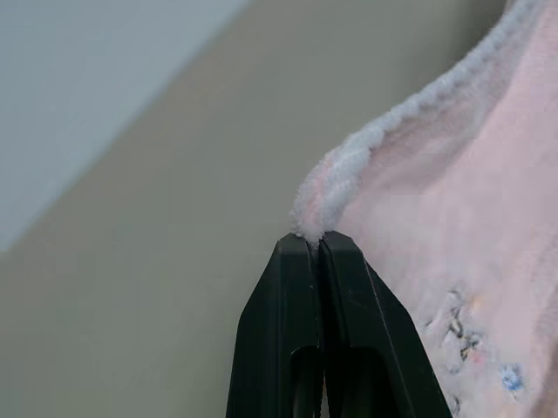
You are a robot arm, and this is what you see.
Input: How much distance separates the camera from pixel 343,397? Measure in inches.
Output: It's roughly 2.5 in from the lens.
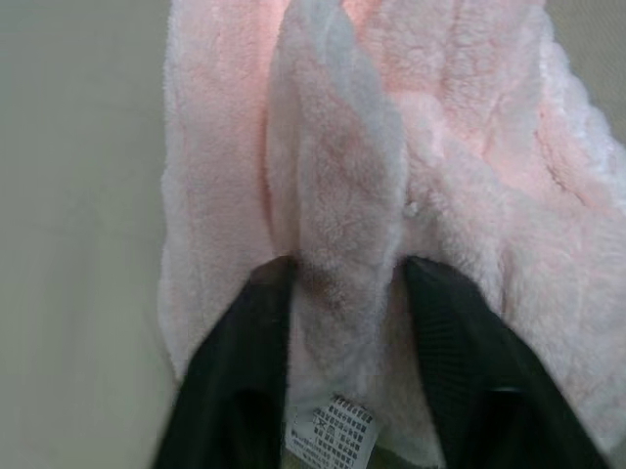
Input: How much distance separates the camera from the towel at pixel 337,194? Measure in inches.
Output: It's roughly 3.3 in from the lens.
